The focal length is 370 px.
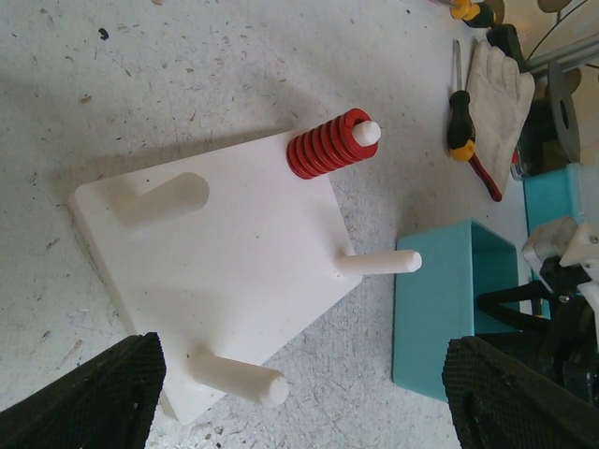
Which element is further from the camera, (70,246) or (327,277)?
(327,277)

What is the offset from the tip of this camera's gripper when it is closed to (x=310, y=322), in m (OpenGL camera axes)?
(0.002, -0.025, -0.136)

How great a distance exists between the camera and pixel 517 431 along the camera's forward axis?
0.074 metres

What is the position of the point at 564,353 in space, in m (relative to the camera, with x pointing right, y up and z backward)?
(0.168, -0.080, -0.234)

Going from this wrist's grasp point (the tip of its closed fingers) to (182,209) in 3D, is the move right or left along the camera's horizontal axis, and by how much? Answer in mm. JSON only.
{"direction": "left", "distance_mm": 44}

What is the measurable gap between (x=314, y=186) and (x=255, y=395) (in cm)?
14.8

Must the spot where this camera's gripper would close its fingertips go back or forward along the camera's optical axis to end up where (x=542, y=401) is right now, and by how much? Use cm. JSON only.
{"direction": "back", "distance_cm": 3.1}

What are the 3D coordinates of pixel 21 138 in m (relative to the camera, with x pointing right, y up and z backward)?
(-0.120, 0.038, -0.153)

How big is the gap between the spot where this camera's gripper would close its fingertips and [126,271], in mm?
104

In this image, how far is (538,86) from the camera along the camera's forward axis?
26.79 inches

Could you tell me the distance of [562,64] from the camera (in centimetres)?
74.6

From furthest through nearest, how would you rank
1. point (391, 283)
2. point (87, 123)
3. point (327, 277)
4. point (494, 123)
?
1. point (494, 123)
2. point (391, 283)
3. point (327, 277)
4. point (87, 123)

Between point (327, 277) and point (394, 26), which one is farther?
point (394, 26)

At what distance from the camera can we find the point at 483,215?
1.638 feet

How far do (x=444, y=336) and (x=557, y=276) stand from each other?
0.299 ft

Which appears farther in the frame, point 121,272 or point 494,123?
point 494,123

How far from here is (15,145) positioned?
15.1 centimetres

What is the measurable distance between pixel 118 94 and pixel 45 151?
47mm

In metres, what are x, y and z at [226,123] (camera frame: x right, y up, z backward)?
(-0.049, 0.066, -0.227)

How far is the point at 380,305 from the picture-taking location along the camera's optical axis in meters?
0.311

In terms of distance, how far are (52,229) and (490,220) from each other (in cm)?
51.9

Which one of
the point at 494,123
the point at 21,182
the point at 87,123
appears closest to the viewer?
the point at 21,182

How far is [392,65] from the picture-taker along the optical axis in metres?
0.381

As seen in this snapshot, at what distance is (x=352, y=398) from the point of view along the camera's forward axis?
27.2 cm

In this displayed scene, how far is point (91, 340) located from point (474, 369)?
15.6cm

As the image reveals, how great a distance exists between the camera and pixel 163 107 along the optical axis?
0.199m

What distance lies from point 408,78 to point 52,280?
38.3 centimetres
